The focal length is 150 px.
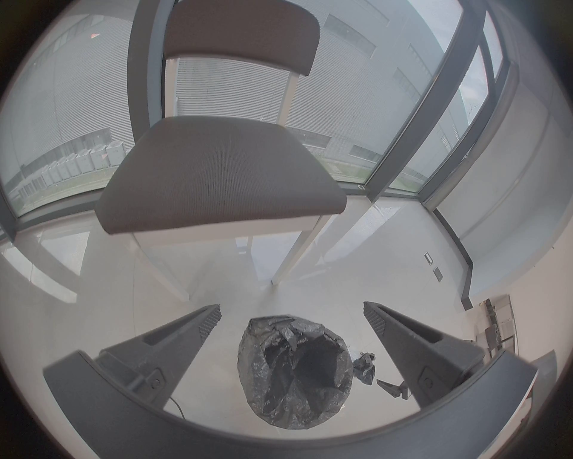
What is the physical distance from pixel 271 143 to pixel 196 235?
0.23 metres

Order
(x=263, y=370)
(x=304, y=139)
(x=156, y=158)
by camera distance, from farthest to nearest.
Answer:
(x=304, y=139)
(x=263, y=370)
(x=156, y=158)

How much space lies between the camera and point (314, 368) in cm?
28.8

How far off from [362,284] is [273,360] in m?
0.61

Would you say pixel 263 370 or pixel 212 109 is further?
pixel 212 109

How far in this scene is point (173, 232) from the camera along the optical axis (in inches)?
7.13

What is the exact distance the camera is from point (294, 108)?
1.949ft

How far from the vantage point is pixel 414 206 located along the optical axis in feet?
5.57

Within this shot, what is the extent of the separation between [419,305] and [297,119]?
127.7 centimetres

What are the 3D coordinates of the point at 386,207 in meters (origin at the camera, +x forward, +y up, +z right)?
(1.299, 0.215, 0.945)

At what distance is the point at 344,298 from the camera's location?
2.081ft

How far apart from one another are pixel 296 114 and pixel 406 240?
4.100ft

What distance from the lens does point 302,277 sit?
0.64m

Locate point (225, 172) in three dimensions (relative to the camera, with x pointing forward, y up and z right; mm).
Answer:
(199, 81, -85)

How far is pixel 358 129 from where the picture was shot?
2.565 ft

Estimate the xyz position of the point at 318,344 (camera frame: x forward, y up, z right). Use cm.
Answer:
(30.5, -26.2, 7.4)

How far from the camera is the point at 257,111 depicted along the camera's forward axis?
1.716ft

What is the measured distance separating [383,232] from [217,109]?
123.6cm

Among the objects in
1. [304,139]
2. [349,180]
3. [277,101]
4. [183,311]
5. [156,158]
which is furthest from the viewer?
[349,180]

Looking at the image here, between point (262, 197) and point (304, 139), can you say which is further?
point (304, 139)

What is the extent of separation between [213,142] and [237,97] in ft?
1.33

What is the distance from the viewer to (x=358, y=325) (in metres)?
0.57

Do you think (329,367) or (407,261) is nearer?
(329,367)
